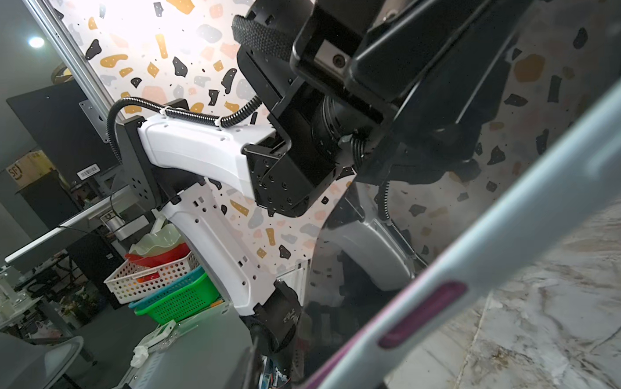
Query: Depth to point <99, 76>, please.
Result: Somewhere near 682 millimeters.
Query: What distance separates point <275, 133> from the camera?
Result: It's about 278 millimeters away.
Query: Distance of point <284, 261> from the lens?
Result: About 816 millimeters.
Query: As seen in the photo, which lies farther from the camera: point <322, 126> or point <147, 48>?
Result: Point <147, 48> is the farther one.
